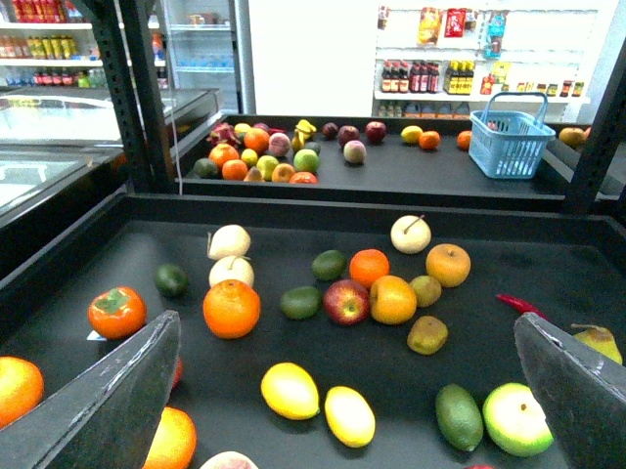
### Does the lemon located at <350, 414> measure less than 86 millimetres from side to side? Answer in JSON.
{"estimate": true}

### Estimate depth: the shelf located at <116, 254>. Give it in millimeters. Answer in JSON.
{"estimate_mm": 909}

